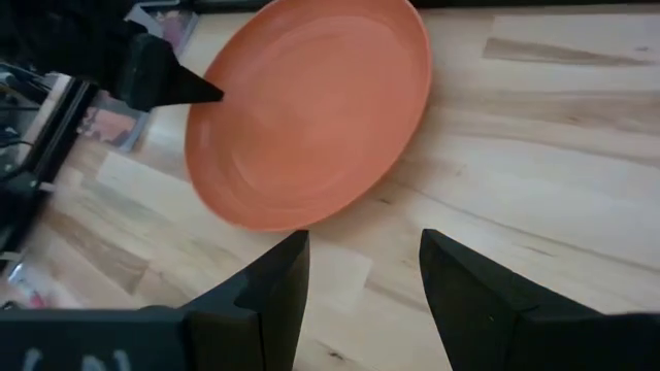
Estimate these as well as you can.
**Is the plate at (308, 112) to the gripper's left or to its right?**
Left, as far as I can tell.

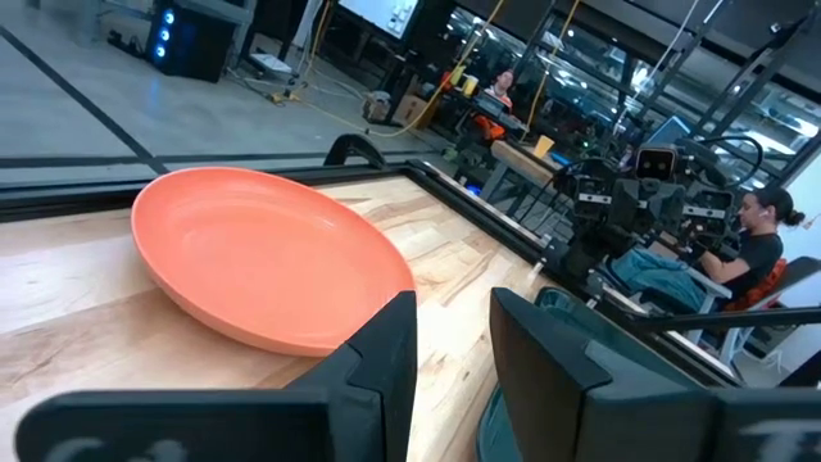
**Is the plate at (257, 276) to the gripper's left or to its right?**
Left, as far as I can tell.

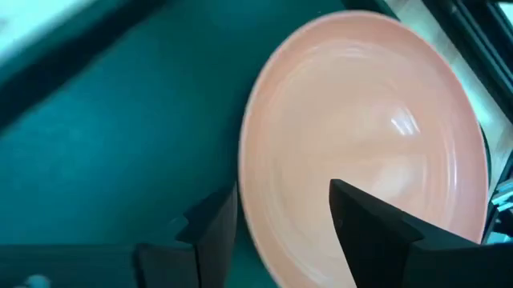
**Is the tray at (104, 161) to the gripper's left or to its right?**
Left, as far as I can tell.

